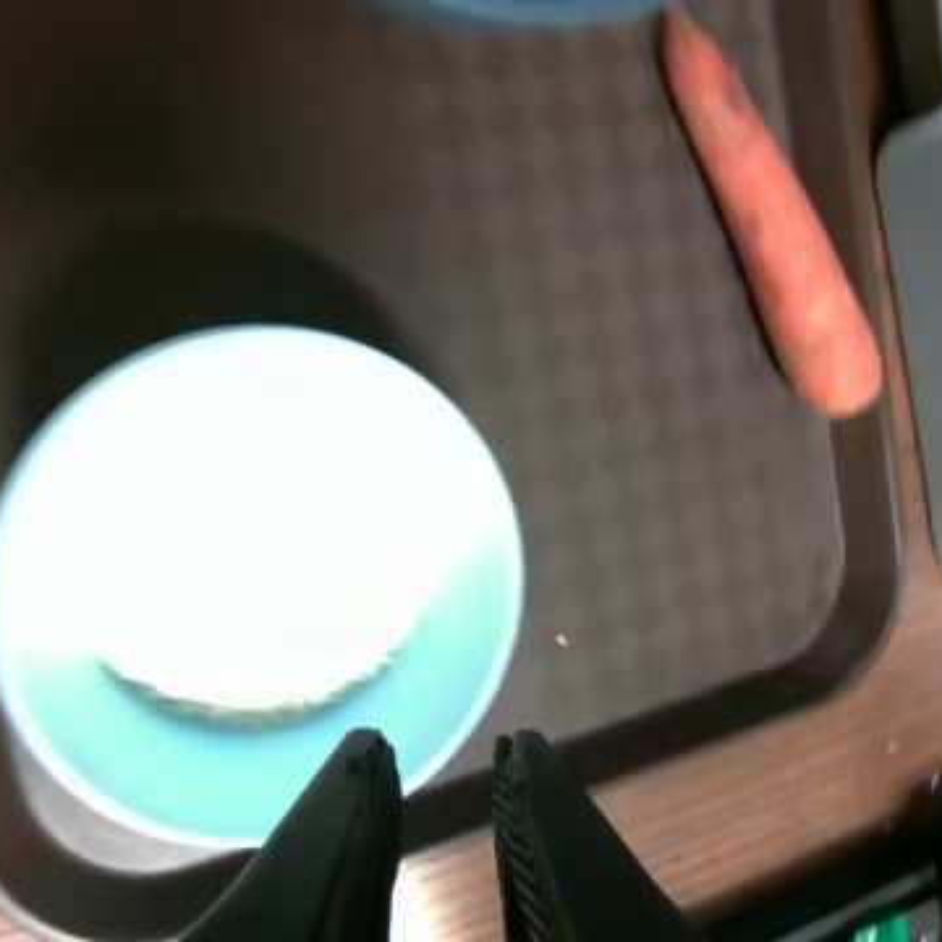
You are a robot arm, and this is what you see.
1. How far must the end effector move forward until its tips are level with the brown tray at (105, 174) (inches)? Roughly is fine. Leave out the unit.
6
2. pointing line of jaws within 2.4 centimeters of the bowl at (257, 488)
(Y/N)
N
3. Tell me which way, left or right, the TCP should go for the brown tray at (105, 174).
left
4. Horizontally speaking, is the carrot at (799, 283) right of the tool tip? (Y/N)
Y
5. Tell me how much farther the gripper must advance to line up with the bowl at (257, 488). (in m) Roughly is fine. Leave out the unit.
0.13
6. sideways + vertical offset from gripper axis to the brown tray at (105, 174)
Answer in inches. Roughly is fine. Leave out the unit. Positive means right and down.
[-3, -2]
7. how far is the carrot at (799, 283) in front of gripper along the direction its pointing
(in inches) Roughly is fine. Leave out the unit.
7
